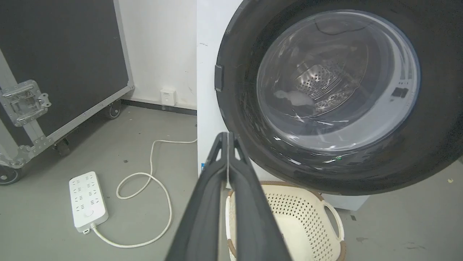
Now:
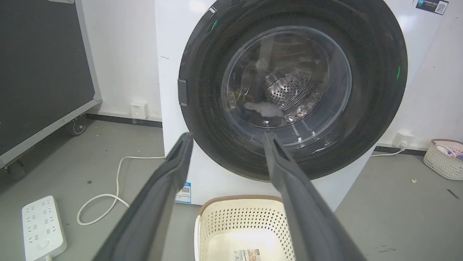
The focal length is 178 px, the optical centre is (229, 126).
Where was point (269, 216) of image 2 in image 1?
[295, 203]
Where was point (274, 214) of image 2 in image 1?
[300, 202]
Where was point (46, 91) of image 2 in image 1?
[87, 76]
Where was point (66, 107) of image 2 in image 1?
[104, 92]
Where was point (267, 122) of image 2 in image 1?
[296, 111]
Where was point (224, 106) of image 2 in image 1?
[258, 94]
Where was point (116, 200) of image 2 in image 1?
[150, 178]
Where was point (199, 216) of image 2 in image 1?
[229, 197]
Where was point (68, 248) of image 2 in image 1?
[110, 218]
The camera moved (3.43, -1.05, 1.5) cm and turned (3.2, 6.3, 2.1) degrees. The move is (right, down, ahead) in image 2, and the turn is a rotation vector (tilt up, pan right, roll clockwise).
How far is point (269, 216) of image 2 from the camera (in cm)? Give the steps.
Match in image 1: (295, 203)
Lens distortion: small
With the camera's turn undone = (295, 203) rotated by (-3.2, -6.3, -2.1) degrees = (278, 210)
Disparity in x = 278 - 269 = 9 px, too small to triangulate
Estimated depth: about 59.6 cm
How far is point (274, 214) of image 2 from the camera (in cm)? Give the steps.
Match in image 1: (300, 202)
Lens distortion: small
With the camera's turn undone = (300, 202) rotated by (-3.2, -6.3, -2.1) degrees = (282, 209)
Disparity in x = 282 - 274 = 8 px, too small to triangulate
Estimated depth: about 58.8 cm
